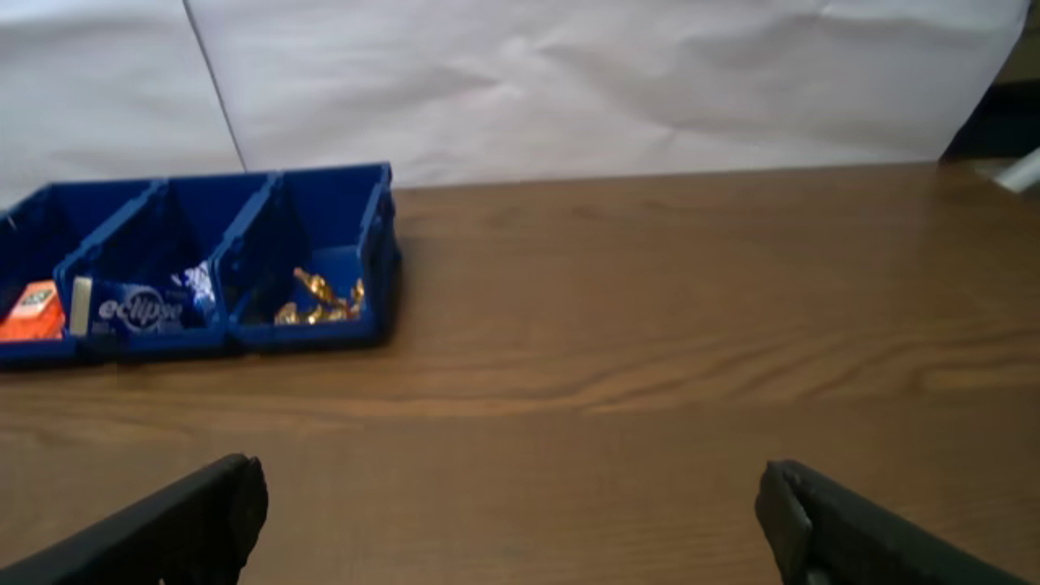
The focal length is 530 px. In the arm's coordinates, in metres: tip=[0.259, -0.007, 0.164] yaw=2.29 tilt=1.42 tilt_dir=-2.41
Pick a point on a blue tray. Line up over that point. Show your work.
Blue tray: at (311, 176)
Where the gripper would land: below the picture
Error right in the picture ≈ -0.190 m
Error up in the picture ≈ 0.364 m
Picture right, in the arm's axes = (cos(yaw), sin(yaw)) = (cos(2.29), sin(2.29)) = (-0.659, 0.752)
Picture up, in the arm's axes = (-sin(yaw), cos(yaw)) = (-0.752, -0.659)
Move = error right * picture right + error up * picture up = -0.190 * (-0.659, 0.752) + 0.364 * (-0.752, -0.659) = (-0.149, -0.383) m
Goal = tip + move = (0.259, -0.007) + (-0.149, -0.383) = (0.110, -0.390) m
Length of the move = sqrt((-0.149)^2 + (-0.383)^2) = 0.411 m
Lined up already (within 0.02 m)? 0.411 >= 0.02, so no
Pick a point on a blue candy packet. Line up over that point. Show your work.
Blue candy packet: at (143, 306)
Where the gripper would land: below the picture
Error right in the picture ≈ -0.274 m
Error up in the picture ≈ 0.227 m
Picture right, in the arm's axes = (cos(yaw), sin(yaw)) = (cos(2.29), sin(2.29)) = (-0.659, 0.752)
Picture up, in the arm's axes = (-sin(yaw), cos(yaw)) = (-0.752, -0.659)
Move = error right * picture right + error up * picture up = -0.274 * (-0.659, 0.752) + 0.227 * (-0.752, -0.659) = (0.010, -0.356) m
Goal = tip + move = (0.259, -0.007) + (0.010, -0.356) = (0.269, -0.363) m
Length of the move = sqrt(0.010^2 + (-0.356)^2) = 0.356 m
Lined up already (within 0.02 m)? 0.356 >= 0.02, so no
